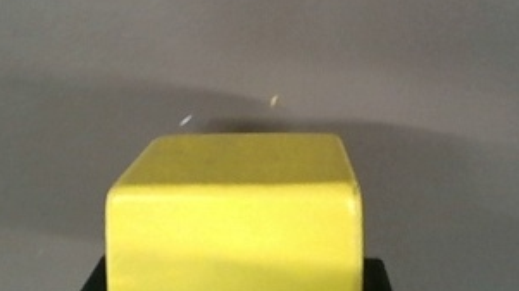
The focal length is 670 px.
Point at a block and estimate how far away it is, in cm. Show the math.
Location: (235, 229)
Edge pixels: (108, 280), (361, 277)
Apparent size = sqrt((361 - 108)**2 + (280 - 277)**2) = 253 px
Physical size ~ 5.0 cm
Depth = focal length * physical size / apparent size = 670 * 5.0 / 253 = 13.2 cm
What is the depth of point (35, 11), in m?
0.191
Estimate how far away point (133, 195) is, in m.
0.132
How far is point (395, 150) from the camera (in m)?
0.198
